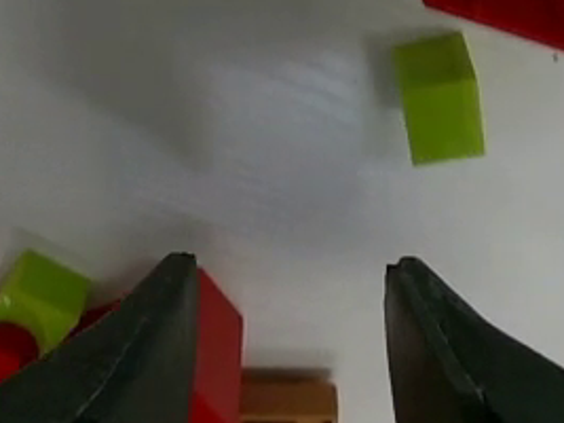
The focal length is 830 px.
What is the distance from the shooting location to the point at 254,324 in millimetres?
193

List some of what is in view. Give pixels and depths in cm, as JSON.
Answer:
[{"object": "green brick", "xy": [436, 98], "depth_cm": 13.6}]

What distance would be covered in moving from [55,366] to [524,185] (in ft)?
0.342

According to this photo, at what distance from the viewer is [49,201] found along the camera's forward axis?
17.0 cm

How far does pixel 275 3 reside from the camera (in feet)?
0.461

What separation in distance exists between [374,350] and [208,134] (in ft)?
0.235

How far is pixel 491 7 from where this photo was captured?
11.8 cm

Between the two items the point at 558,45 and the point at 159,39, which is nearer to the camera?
the point at 558,45

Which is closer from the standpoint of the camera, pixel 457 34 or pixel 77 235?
pixel 457 34

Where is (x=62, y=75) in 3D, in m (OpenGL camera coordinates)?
(-0.040, 0.025, -0.151)

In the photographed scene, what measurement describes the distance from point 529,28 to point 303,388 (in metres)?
0.110

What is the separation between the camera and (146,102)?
0.506ft

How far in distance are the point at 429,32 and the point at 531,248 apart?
5.8 cm

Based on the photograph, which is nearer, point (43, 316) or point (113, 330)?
point (113, 330)

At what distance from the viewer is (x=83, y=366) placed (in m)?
0.096

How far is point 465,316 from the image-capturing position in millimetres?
113

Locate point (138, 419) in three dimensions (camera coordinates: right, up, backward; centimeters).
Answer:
(-1.7, -2.4, -9.9)

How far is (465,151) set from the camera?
0.464 ft
